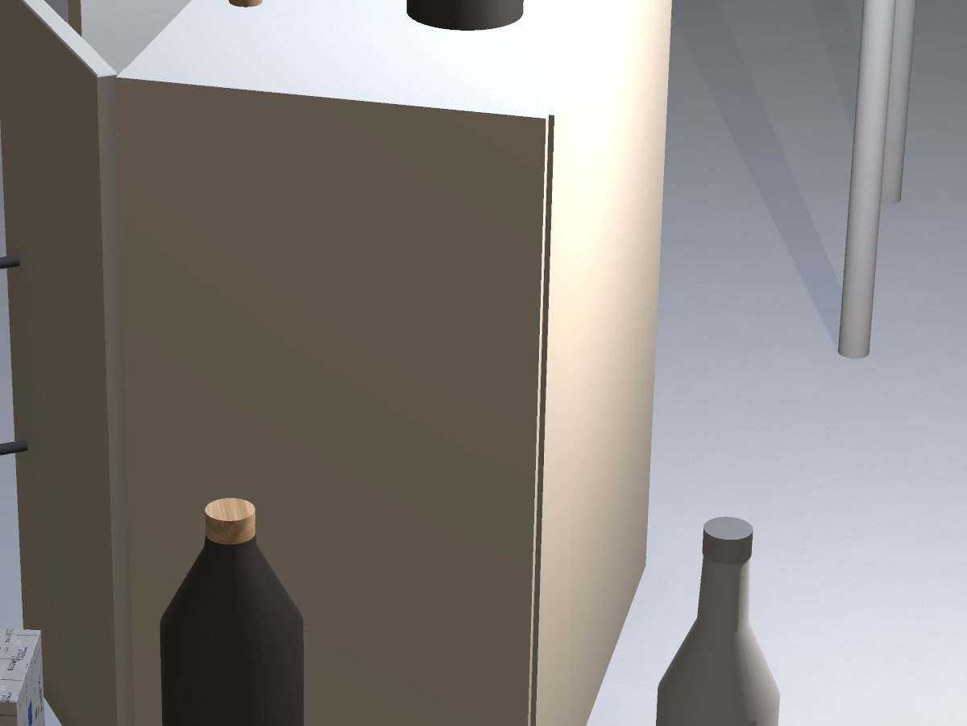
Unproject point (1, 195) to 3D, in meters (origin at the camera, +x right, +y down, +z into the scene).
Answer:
(-0.480, -0.166, 3.235)

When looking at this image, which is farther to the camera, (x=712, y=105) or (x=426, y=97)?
(x=712, y=105)

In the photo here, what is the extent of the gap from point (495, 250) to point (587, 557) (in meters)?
0.35

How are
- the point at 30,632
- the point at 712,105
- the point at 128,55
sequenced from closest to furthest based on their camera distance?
the point at 30,632
the point at 128,55
the point at 712,105

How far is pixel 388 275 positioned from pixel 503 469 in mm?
145

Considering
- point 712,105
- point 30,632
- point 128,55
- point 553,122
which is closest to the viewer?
point 553,122

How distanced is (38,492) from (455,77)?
0.48 metres

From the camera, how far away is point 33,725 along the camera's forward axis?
6.906ft

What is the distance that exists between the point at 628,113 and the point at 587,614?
1.163 ft

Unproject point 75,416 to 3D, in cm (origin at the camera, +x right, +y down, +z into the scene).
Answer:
(-27.1, 3.6, 215.5)

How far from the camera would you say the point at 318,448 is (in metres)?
2.06

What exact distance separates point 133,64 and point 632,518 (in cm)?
63.2

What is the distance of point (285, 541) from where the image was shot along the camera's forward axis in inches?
82.35

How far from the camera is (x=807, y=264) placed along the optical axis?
3.12 meters

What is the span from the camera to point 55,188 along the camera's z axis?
2112 millimetres

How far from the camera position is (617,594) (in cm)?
242.2

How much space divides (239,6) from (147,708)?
47.0 centimetres

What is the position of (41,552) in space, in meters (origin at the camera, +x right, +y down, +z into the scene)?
(-0.312, 0.134, 2.294)

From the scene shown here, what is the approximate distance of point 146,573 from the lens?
212.5cm

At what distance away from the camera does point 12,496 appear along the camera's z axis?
264.5 centimetres

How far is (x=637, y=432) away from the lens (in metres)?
2.43

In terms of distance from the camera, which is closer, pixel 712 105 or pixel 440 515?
pixel 440 515
